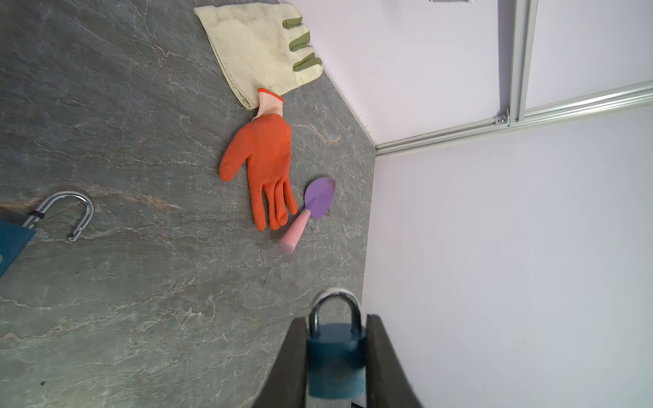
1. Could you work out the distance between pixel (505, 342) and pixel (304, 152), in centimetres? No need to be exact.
Approx. 57 cm
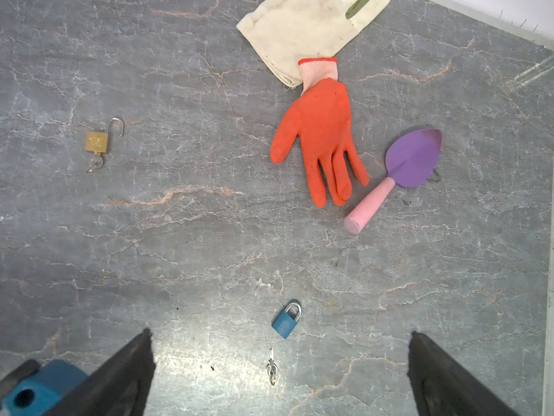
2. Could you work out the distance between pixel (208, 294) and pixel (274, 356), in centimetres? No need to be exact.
Approx. 11 cm
